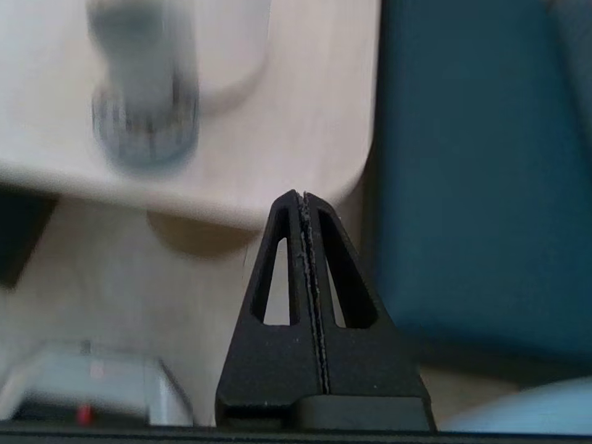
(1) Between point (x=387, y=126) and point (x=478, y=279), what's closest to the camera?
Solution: point (x=478, y=279)
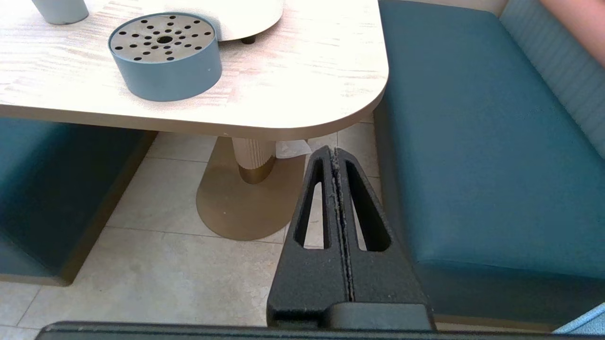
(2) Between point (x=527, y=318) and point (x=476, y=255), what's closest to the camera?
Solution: point (x=476, y=255)
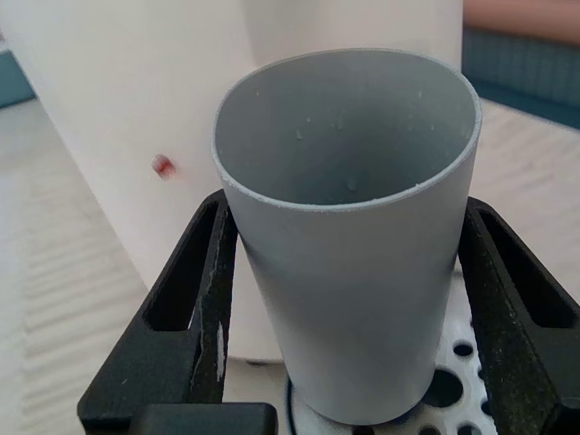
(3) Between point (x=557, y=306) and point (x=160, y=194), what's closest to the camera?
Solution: point (x=557, y=306)
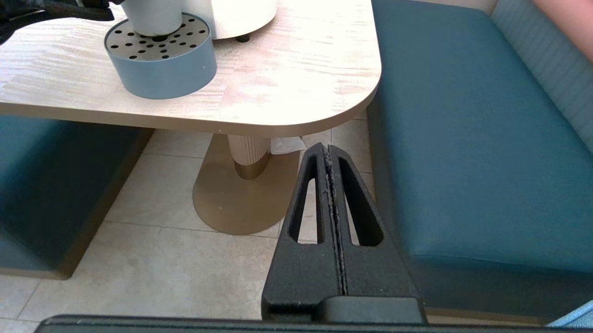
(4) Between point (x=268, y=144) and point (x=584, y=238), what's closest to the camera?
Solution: point (x=584, y=238)
